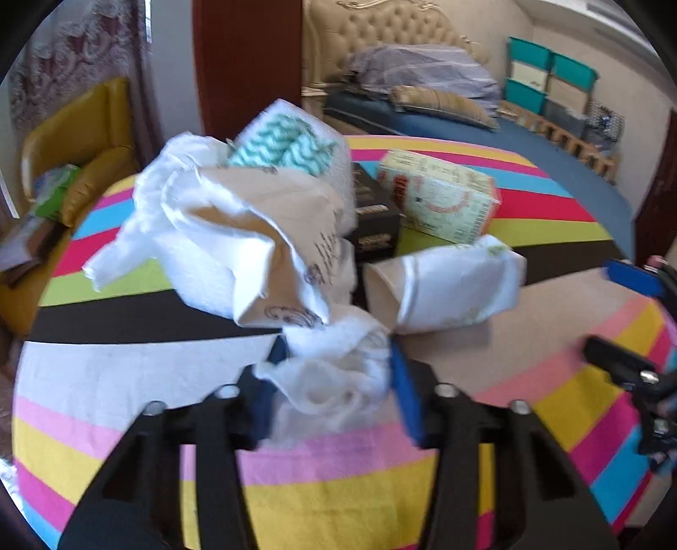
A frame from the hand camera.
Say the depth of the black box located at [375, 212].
approx. 6.8 inches

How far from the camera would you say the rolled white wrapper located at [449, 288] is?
approx. 5.0 inches

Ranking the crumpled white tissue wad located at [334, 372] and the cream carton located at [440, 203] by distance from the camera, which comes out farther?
the cream carton

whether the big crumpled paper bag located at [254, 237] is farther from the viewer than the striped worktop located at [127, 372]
nope

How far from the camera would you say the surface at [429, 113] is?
approx. 40.1 inches

